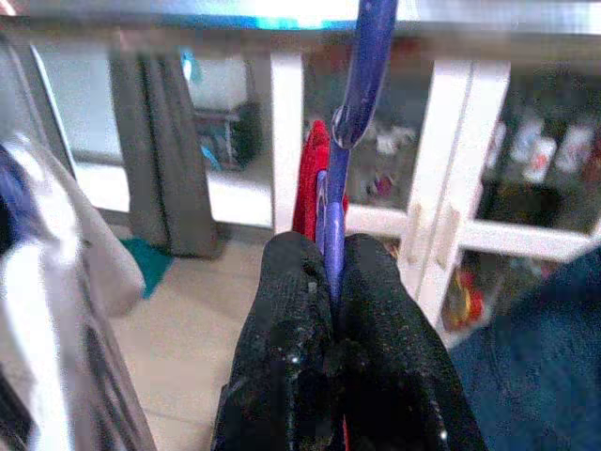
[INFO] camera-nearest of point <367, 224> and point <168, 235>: point <367, 224>
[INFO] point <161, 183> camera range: 40.0 inches
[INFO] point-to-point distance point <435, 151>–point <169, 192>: 27.2 inches
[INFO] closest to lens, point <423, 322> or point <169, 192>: point <423, 322>
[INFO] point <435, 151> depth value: 26.5 inches
